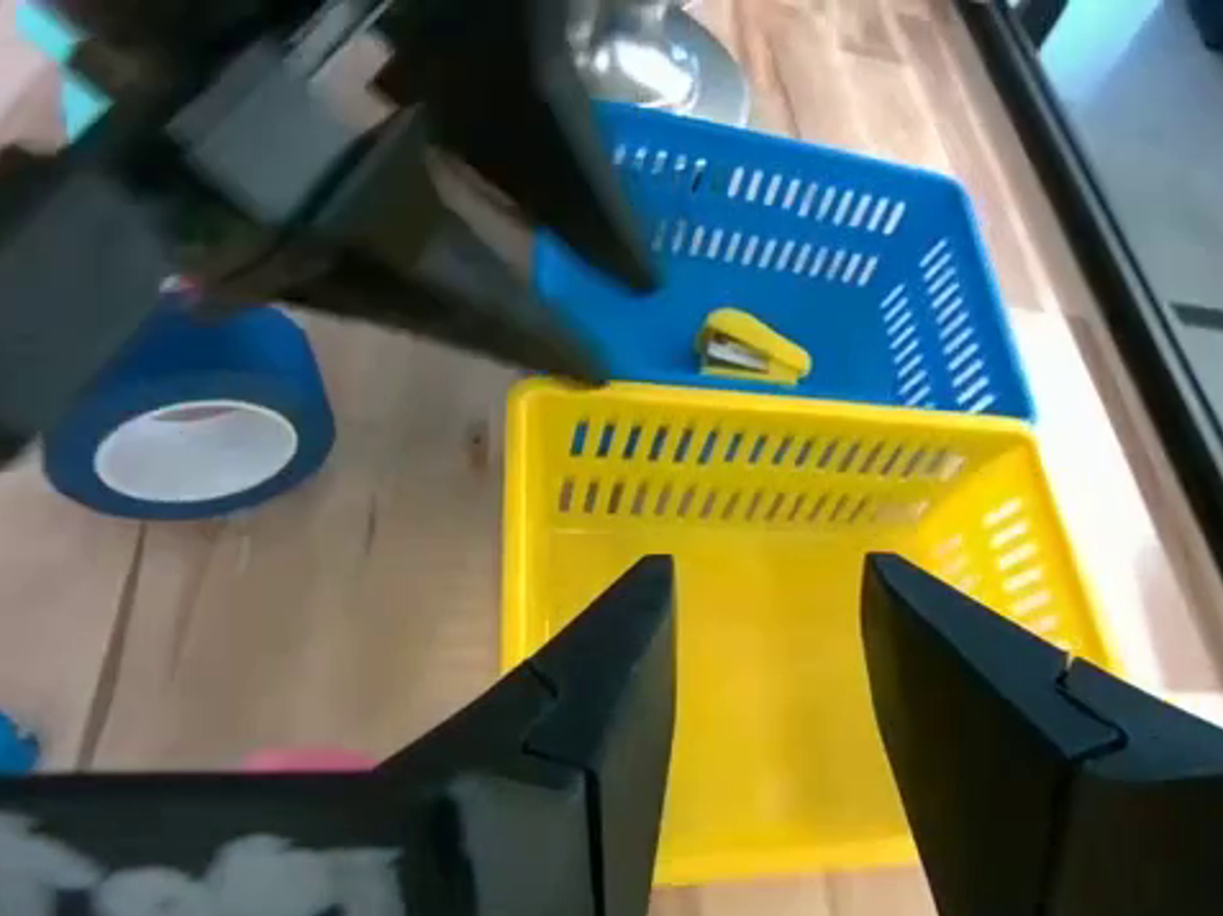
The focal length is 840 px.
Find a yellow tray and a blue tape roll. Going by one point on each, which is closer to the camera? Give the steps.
Yellow tray: pixel (767, 486), depth ~ 24.8 cm
Blue tape roll: pixel (196, 432), depth ~ 21.2 cm
Depths: 21.2 < 24.8
Closer: blue tape roll
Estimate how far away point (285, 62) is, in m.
0.121
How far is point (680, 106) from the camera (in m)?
0.321
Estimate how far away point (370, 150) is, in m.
0.129
